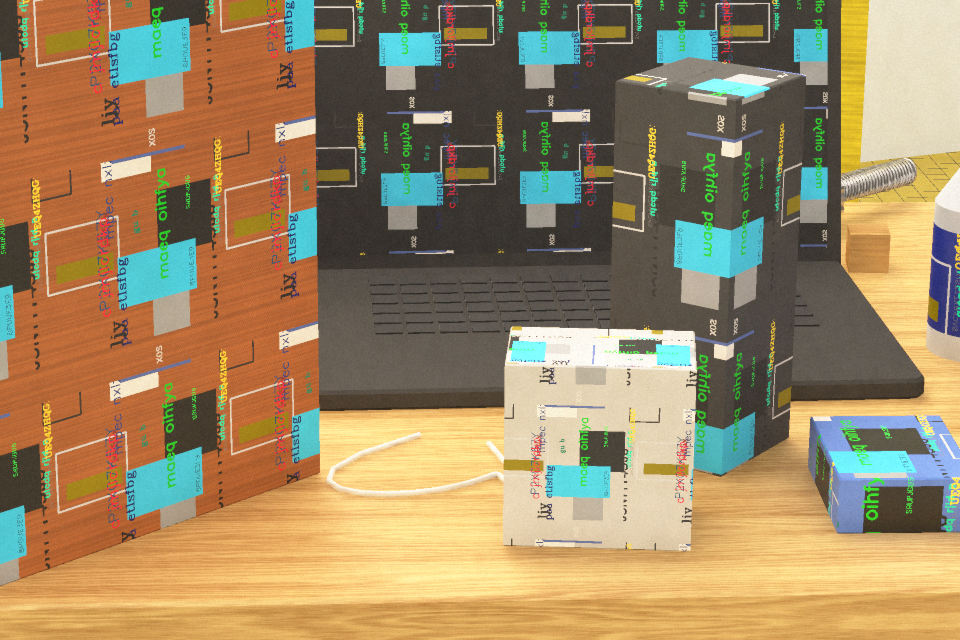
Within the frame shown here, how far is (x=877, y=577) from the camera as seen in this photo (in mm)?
1190

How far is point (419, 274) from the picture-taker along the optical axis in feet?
5.25

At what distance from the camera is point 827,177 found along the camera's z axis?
5.344 feet

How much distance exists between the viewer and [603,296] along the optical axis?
155.6cm

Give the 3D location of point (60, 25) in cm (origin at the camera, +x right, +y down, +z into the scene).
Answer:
(-18.6, -13.0, 112.6)

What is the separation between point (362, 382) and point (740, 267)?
241 mm

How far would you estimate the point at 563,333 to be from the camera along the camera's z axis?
1.24 m

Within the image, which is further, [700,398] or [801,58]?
[801,58]

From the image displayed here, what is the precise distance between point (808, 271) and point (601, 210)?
0.14 m

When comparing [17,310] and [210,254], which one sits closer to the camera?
[17,310]

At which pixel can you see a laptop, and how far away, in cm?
(523, 186), 161.3 cm

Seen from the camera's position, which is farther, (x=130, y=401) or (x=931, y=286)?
(x=931, y=286)

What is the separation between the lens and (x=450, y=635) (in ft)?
3.84

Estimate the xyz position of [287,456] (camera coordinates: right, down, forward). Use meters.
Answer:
(-0.097, 0.069, 1.289)

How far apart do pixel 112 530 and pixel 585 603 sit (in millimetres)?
230

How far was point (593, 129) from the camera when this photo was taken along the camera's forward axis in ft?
5.29

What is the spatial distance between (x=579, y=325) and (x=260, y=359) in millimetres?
294

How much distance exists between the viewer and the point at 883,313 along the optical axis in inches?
61.81
